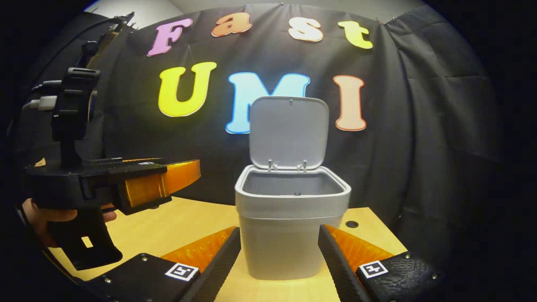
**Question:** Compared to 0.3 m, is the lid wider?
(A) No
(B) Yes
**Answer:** (A) No

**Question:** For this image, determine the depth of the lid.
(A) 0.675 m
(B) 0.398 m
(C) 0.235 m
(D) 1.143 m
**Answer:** (B) 0.398 m

